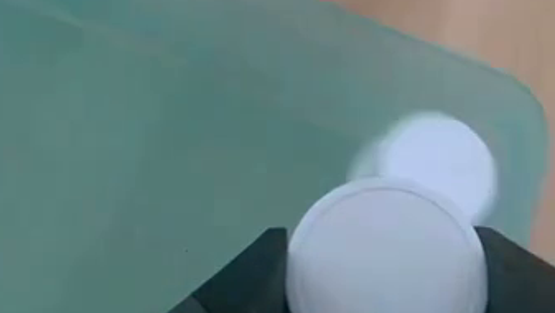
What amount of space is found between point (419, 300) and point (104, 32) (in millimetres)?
186

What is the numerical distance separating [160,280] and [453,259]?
13.2 cm

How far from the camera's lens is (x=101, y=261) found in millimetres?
198

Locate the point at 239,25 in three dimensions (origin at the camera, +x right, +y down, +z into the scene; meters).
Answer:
(-0.016, -0.056, 0.236)

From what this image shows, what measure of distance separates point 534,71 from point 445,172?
0.131 metres

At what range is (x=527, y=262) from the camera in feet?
0.266

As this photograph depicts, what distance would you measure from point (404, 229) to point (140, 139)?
14.7cm

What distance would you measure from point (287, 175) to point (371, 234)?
0.125 m

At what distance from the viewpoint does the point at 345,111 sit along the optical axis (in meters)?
0.227

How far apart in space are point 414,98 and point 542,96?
2.50 inches

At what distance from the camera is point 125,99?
0.220 meters

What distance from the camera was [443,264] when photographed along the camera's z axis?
0.088 meters

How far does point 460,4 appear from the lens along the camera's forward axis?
0.252 m

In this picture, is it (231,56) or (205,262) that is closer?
(205,262)

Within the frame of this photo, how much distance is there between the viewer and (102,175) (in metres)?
0.209

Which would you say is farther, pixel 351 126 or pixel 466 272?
pixel 351 126

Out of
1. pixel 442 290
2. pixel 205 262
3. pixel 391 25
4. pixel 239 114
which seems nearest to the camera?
pixel 442 290

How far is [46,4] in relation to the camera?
0.754ft

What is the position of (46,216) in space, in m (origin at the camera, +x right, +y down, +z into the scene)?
(-0.084, 0.022, 0.202)

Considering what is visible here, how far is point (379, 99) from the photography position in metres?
0.231

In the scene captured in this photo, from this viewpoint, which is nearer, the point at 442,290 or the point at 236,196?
the point at 442,290

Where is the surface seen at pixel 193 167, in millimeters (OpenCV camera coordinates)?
(-32, 5, 213)

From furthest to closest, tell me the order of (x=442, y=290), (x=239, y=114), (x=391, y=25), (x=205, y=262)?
(x=391, y=25), (x=239, y=114), (x=205, y=262), (x=442, y=290)
